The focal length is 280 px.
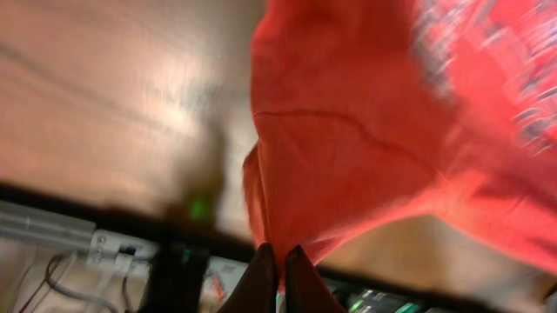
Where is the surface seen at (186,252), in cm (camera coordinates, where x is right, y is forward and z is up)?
(-10.9, 32.7, -11.1)

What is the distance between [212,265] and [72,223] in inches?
6.17

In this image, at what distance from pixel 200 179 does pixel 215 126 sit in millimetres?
68

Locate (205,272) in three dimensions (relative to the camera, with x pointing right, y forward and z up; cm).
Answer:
(-8.8, 33.1, -13.6)

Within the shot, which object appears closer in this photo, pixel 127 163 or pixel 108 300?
pixel 127 163

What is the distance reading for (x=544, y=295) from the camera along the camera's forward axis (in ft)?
1.73

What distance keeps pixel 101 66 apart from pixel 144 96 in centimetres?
3.8

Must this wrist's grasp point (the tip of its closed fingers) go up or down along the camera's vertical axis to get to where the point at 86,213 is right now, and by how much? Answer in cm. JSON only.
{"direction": "down", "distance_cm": 2.8}

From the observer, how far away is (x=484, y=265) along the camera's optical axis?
0.45 metres

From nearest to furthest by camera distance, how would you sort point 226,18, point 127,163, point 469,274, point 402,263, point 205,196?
1. point 226,18
2. point 127,163
3. point 205,196
4. point 402,263
5. point 469,274

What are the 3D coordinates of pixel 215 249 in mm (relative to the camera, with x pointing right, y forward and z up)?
(-80, 345, -114)

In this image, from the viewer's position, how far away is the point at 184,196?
0.31 metres

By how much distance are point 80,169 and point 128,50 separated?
140 mm

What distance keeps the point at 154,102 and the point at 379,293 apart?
418 mm

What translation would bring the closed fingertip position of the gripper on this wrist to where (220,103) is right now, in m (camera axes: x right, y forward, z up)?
(-0.053, 0.158, 0.081)

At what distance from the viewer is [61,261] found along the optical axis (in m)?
0.32

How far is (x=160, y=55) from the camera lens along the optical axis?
225mm

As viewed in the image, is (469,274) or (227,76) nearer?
(227,76)

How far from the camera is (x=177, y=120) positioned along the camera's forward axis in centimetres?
25.9

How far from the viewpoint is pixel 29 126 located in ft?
0.82

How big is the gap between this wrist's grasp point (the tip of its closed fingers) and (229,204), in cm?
23.9

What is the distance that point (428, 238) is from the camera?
0.39 m

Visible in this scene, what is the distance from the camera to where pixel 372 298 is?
17.33 inches

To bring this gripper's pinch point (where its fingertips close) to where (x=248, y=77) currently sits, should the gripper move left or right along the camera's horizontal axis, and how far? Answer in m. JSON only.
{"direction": "left", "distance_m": 0.027}

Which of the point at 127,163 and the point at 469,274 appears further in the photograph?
the point at 469,274

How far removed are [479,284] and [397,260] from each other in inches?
7.61

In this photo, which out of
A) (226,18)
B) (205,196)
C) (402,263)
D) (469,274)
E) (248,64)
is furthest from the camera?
(469,274)
